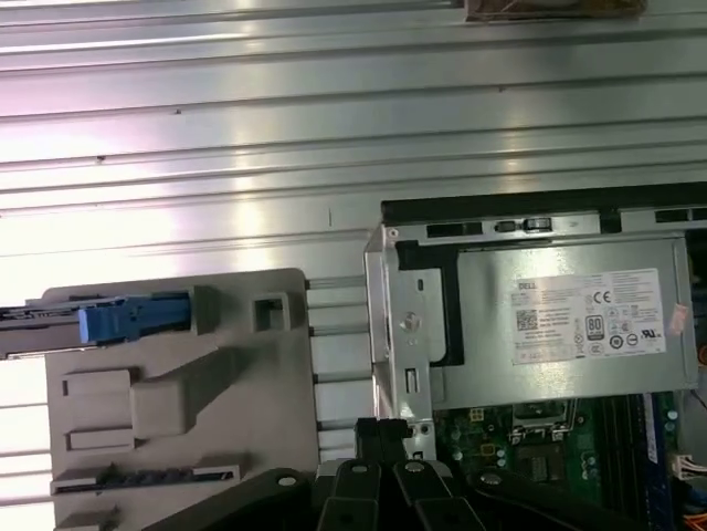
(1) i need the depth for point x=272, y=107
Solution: 38.0 centimeters
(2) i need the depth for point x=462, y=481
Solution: 11.9 centimeters
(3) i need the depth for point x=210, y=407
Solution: 36.0 centimeters
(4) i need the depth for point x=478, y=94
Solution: 38.5 centimeters
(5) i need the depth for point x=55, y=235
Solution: 37.2 centimeters
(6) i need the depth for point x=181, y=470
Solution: 35.2 centimeters
